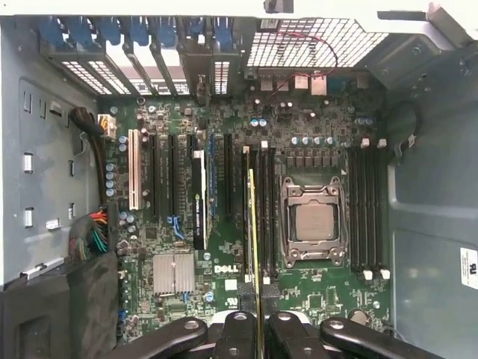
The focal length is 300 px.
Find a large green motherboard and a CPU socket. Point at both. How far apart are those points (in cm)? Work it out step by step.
Large green motherboard: at (312, 132), depth ≈ 34.1 cm
CPU socket: at (311, 209), depth ≈ 33.2 cm
Difference in the image plane ≈ 8.8 cm
Depth difference = 34.1 - 33.2 = 0.9 cm
Total distance = sqrt(difference in the image plane^2 + depth difference^2) = sqrt(8.8^2 + 0.9^2) = 8.8 cm
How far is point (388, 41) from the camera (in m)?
0.248
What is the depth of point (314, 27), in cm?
22.4
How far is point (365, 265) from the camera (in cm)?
33.8
